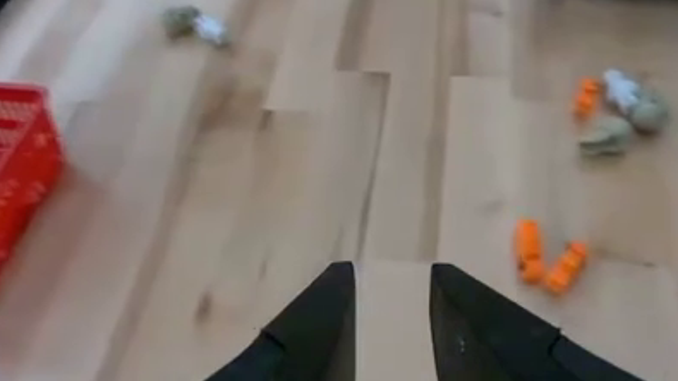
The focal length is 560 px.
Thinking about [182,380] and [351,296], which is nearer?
[351,296]

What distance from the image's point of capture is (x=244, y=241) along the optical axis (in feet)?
1.114

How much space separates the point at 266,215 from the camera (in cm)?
34.9

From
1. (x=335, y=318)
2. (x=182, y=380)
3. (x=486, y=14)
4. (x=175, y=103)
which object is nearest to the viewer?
(x=335, y=318)

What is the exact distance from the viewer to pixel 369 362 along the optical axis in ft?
0.951

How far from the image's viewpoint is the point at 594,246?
316mm

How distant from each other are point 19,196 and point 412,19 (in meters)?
0.310

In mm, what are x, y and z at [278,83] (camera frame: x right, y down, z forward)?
(-45, -80, 417)

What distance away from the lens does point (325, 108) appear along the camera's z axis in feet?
1.302

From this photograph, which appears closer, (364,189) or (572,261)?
(572,261)

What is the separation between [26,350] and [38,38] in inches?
11.29

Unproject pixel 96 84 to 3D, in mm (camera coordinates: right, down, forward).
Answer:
(-189, -83, 434)

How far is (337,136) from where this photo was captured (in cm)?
38.1

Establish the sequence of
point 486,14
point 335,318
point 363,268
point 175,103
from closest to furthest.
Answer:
point 335,318, point 363,268, point 175,103, point 486,14

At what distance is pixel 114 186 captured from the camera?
374 mm

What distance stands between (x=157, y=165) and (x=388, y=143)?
0.520 ft

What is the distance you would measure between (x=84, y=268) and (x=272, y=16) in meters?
0.251

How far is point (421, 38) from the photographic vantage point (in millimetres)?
432

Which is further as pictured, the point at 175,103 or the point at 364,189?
the point at 175,103

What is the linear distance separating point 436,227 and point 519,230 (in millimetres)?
47

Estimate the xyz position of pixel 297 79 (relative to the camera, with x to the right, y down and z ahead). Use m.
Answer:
(-0.031, -0.083, 0.417)

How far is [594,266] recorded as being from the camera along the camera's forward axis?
0.309 m
